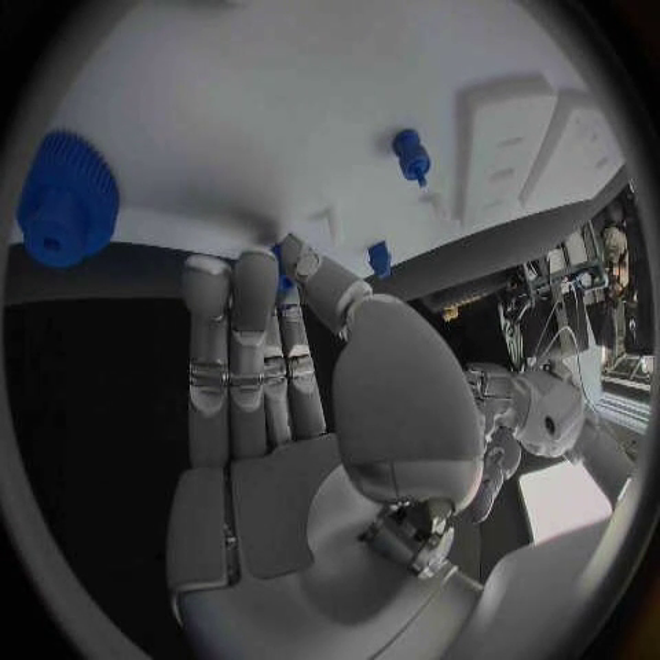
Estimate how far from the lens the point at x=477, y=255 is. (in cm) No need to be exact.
About 25 cm
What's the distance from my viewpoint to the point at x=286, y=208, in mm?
About 97 mm
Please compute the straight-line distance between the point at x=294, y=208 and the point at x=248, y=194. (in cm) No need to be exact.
About 3 cm
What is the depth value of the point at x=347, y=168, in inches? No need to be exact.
About 3 in
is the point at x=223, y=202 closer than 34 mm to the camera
No
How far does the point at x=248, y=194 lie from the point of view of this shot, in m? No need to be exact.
About 0.08 m
